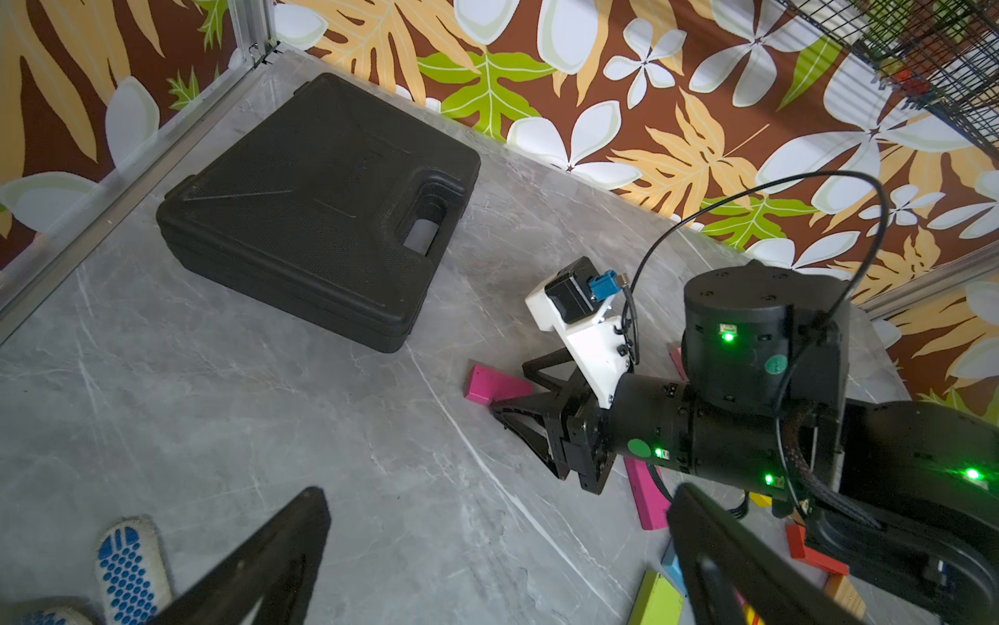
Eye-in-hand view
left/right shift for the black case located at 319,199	Left 5.7 in.
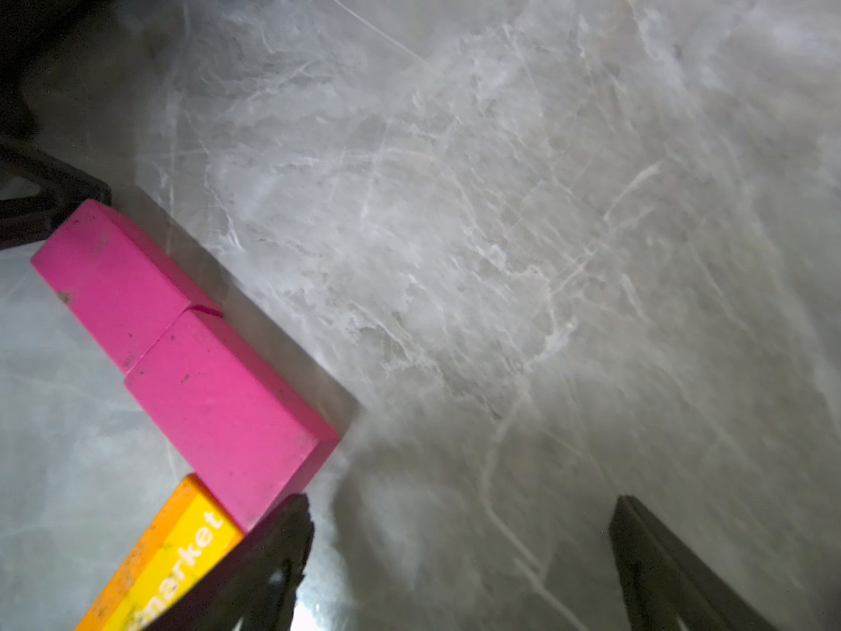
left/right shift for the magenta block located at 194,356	Left 3.2 in.
